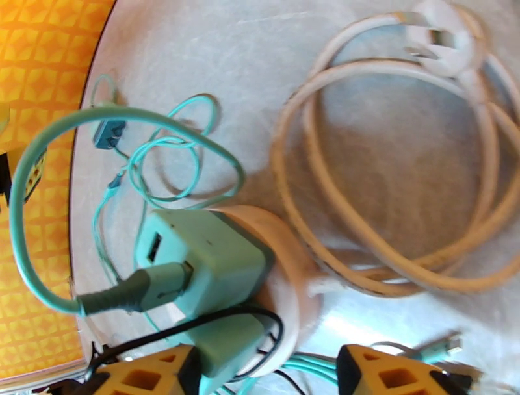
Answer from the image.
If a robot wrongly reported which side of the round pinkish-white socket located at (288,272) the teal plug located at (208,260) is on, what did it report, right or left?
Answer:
right
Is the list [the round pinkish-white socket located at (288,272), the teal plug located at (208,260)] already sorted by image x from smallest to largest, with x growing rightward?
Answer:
no
